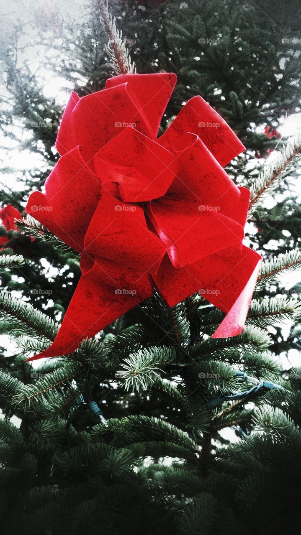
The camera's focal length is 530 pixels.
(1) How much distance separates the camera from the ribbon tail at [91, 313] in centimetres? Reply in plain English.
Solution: 53 cm, roughly.
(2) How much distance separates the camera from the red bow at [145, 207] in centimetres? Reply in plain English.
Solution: 52 cm, roughly.
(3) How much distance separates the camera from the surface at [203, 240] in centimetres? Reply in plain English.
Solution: 51 cm, roughly.
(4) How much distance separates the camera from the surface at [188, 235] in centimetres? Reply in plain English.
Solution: 51 cm, roughly.
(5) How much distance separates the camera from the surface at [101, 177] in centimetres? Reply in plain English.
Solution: 50 cm, roughly.
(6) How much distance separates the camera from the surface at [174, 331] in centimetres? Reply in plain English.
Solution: 57 cm, roughly.
